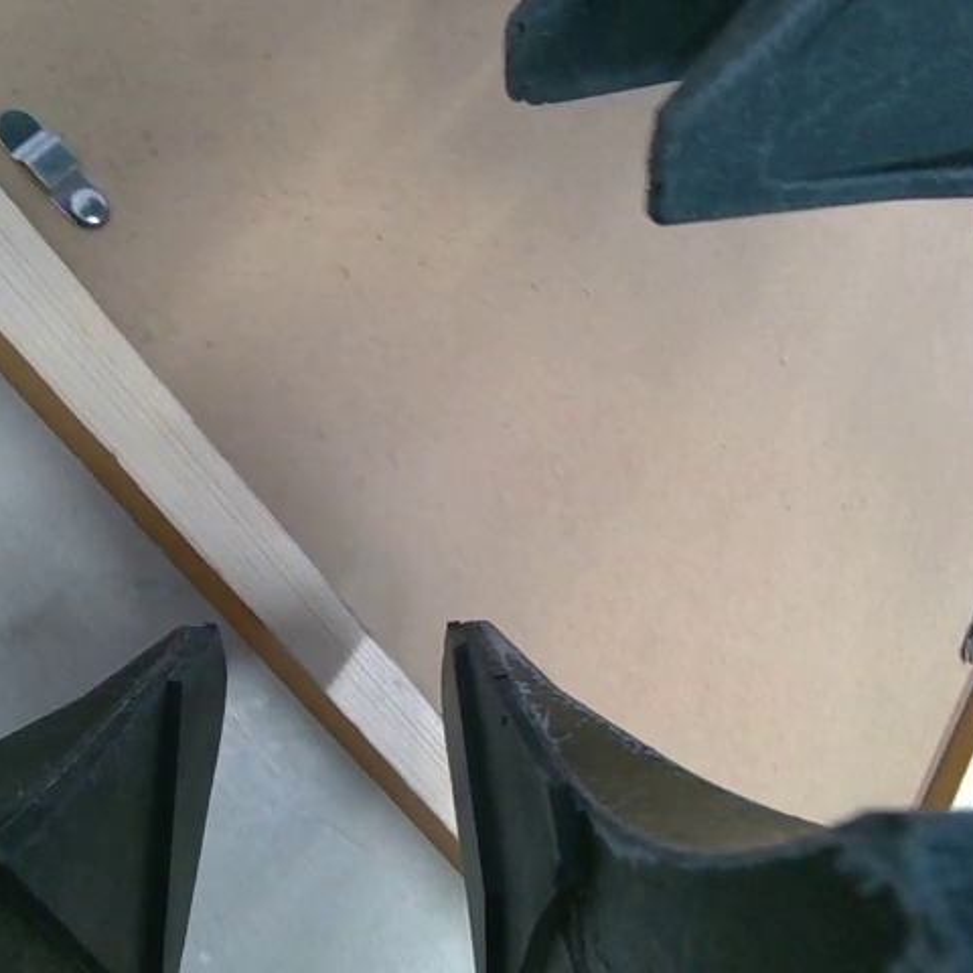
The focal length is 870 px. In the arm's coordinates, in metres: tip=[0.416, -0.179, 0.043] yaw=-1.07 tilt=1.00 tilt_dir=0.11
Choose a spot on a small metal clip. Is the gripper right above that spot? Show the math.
Small metal clip: at (31, 142)
Spot straight below the gripper: (301, 635)
Gap right in the picture ≈ -0.049 m
Gap up in the picture ≈ 0.084 m
Picture right, in the arm's axes = (cos(yaw), sin(yaw)) = (cos(-1.07), sin(-1.07)) = (0.480, -0.877)
Picture up, in the arm's axes = (-sin(yaw), cos(yaw)) = (0.877, 0.480)
Move = gap right · picture right + gap up · picture up = -0.049 · (0.480, -0.877) + 0.084 · (0.877, 0.480) = (0.050, 0.083) m
Target = tip + move = (0.416, -0.179) + (0.050, 0.083) = (0.466, -0.096) m
Distance to move = √(0.050² + 0.083²) = 0.097 m
Lined up (within 0.02 m)? 0.097 ≥ 0.02, so no
